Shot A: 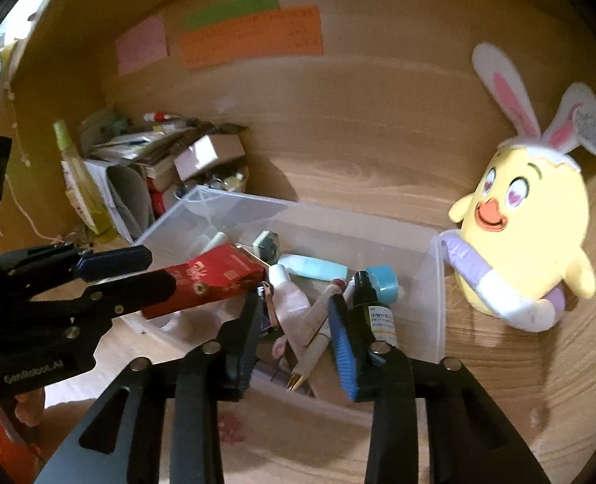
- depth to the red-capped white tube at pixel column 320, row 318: 19.1 cm
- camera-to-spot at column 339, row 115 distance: 26.2 cm
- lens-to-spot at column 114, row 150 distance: 25.2 cm
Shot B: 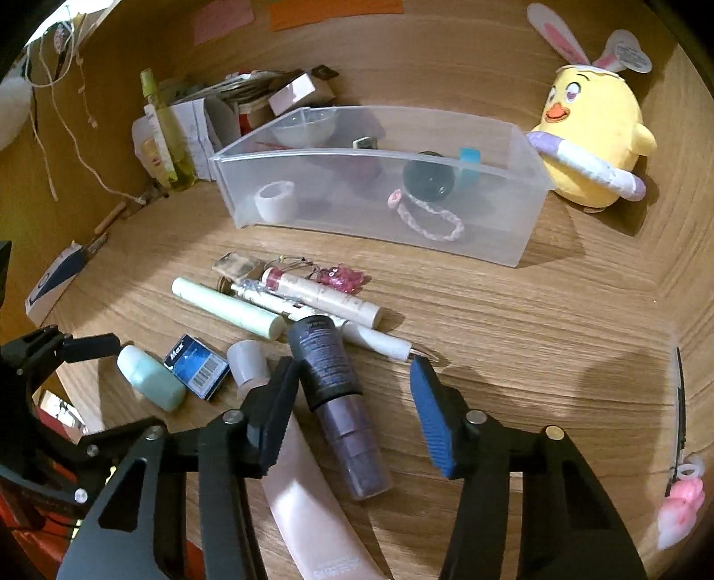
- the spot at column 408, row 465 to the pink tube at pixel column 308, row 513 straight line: 5.0 cm
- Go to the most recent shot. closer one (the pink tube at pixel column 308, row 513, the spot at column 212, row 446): the spot at column 212, row 446
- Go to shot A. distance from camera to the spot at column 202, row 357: 6.9 cm
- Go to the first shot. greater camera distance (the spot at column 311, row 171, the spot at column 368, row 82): the spot at column 311, row 171
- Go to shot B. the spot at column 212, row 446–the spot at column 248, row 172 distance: 20.0 cm
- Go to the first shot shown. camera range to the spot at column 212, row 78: 27.1 cm
